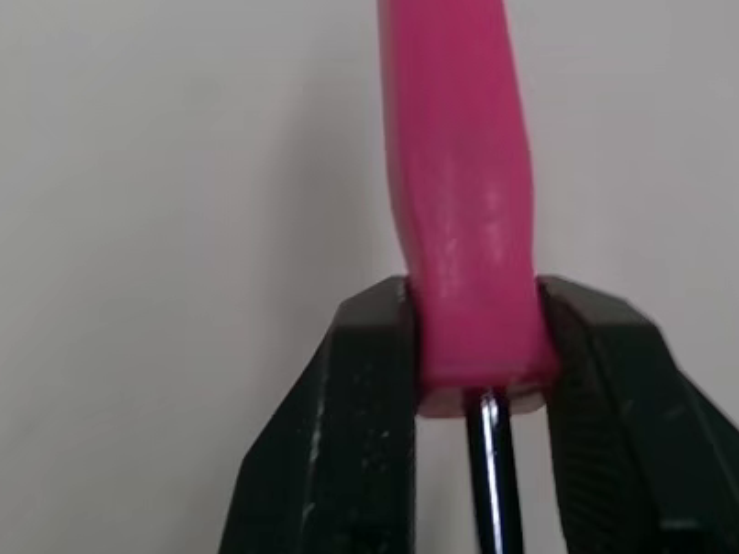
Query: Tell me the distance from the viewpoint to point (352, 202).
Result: Roughly 6.6 in
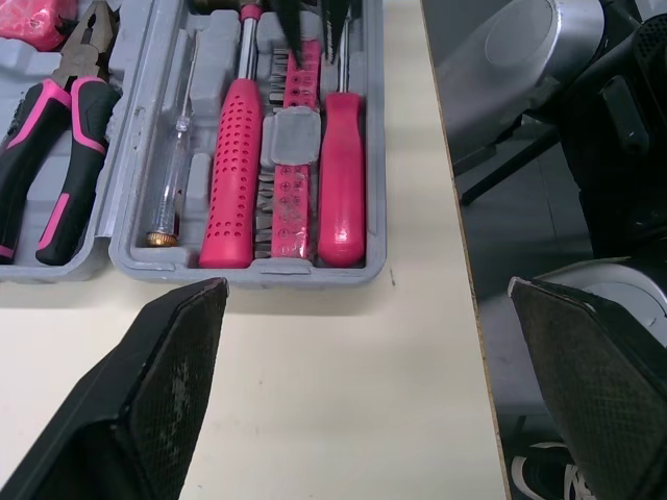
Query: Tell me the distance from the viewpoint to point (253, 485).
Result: Roughly 6.5 in
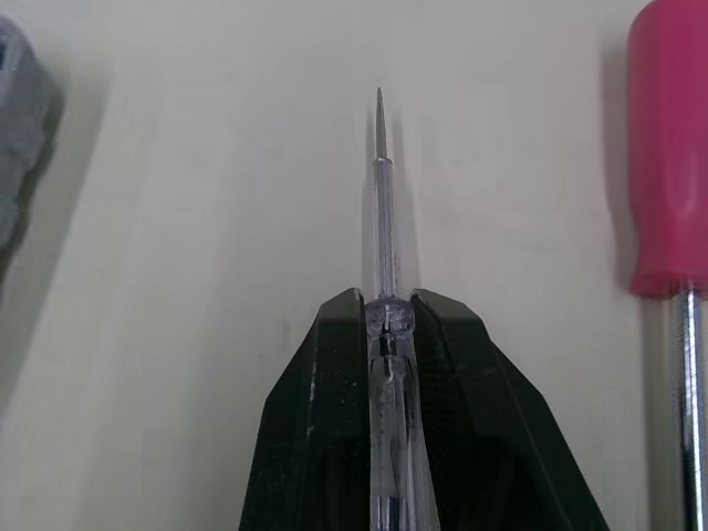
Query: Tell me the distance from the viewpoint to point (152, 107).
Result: Roughly 5.5 in
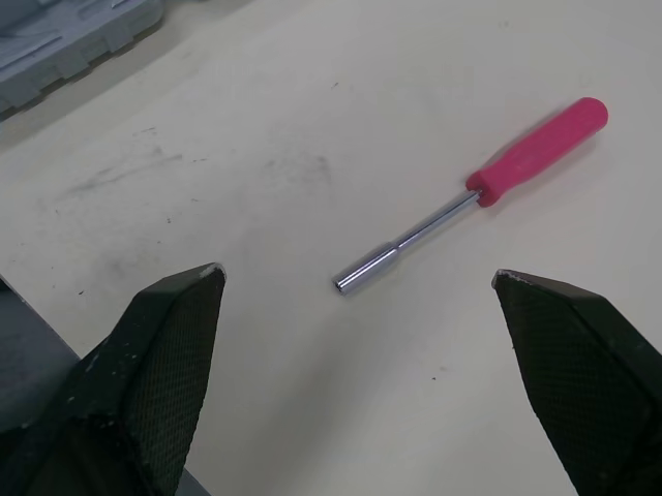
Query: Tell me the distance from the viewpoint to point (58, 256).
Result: Roughly 7.0 in
